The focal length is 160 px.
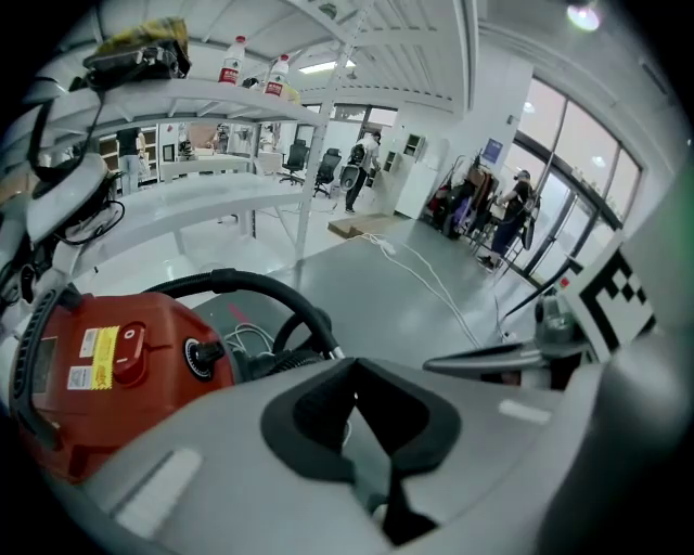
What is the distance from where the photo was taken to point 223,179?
65.6 centimetres

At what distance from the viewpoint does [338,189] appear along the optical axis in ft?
13.10

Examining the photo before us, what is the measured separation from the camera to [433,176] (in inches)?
101.08

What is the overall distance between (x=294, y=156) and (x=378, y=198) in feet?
9.01

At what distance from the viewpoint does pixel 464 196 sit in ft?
7.83

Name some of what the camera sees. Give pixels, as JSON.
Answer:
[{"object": "vacuum cleaner", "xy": [110, 368]}]

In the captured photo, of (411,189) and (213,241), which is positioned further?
(411,189)

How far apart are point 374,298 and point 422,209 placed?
287.6 centimetres

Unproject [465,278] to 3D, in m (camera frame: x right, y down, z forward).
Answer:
(1.150, 0.004, 1.445)

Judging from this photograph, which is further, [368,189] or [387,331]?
[368,189]

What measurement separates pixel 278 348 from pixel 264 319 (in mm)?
184

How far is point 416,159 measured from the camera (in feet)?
8.73

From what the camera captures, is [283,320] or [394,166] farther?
[394,166]

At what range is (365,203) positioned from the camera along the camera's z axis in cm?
359.5

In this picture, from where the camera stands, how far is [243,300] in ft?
1.94

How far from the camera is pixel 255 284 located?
0.877 ft

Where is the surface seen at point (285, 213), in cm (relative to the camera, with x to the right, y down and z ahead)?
(-96.0, -95.3, 221.0)

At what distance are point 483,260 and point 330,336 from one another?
278.3 centimetres
